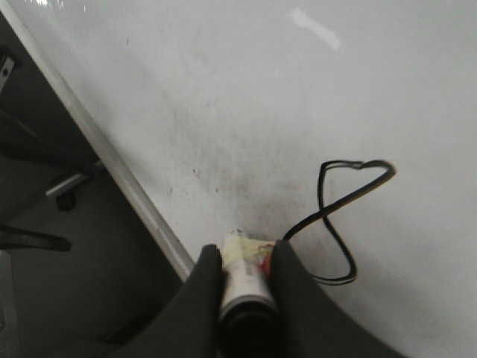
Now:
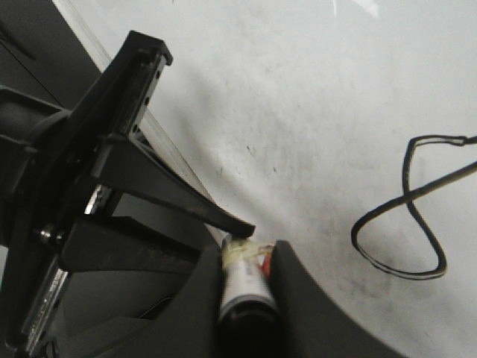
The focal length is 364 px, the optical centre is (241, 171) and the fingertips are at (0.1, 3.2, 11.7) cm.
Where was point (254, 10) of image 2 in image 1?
[196, 54]
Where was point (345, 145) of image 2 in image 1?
[273, 168]
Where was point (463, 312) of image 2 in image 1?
[371, 312]
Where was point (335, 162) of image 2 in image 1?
[266, 183]
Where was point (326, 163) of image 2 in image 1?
[258, 184]
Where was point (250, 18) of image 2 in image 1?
[192, 60]
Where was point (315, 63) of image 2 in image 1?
[246, 98]
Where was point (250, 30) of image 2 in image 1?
[193, 70]
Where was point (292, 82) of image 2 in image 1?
[229, 114]
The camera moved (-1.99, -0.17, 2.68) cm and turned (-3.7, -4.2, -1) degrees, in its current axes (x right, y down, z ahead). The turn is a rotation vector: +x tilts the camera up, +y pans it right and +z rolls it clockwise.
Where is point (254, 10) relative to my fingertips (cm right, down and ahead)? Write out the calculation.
Match in image 1: (196, 54)
Lens distortion: small
Without the rotation = (196, 54) rotated by (3.7, 4.2, 1) degrees = (224, 28)
Shift in x = 224 - 254 = -30 px
Pixels from centre = 224 - 241 = -17 px
Depth = (focal length * move right - pixels from centre * move ahead) / shift = (364 * (-1.99) - (-17) * 2.68) / (-30) = (-724.36 - (-45.56)) / (-30) = -678.8 / (-30) = 22.6 cm
Right of the camera = (x - centre x) * depth / focal length = (254 - 241) * 22.6 / 364 = 0.8 cm
Down from the camera = (y - centre y) * depth / focal length = (10 - 171) * 22.6 / 364 = -10.0 cm
Offset = (right, down, depth) - fingertips = (0.8, -10.0, 22.6) - (0.1, 3.2, 11.7) = (0.7, -13.2, 10.9) cm
Is that point where the fingertips would close? no
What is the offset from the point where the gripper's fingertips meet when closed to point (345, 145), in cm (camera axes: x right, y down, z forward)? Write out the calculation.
Match in image 1: (273, 168)
Lens distortion: small
Without the rotation = (273, 168) rotated by (3.7, 4.2, 1) degrees = (300, 145)
Shift in x = 300 - 345 = -45 px
Pixels from centre = 300 - 241 = 59 px
Depth = (focal length * move right - pixels from centre * move ahead) / shift = (364 * (-1.99) - 59 * 2.68) / (-45) = (-724.36 - 158.12) / (-45) = -882.48 / (-45) = 19.6 cm
Right of the camera = (x - centre x) * depth / focal length = (345 - 241) * 19.6 / 364 = 5.6 cm
Down from the camera = (y - centre y) * depth / focal length = (145 - 171) * 19.6 / 364 = -1.4 cm
Offset = (right, down, depth) - fingertips = (5.6, -1.4, 19.6) - (0.1, 3.2, 11.7) = (5.5, -4.6, 7.9) cm
Is that point where the fingertips would close? no
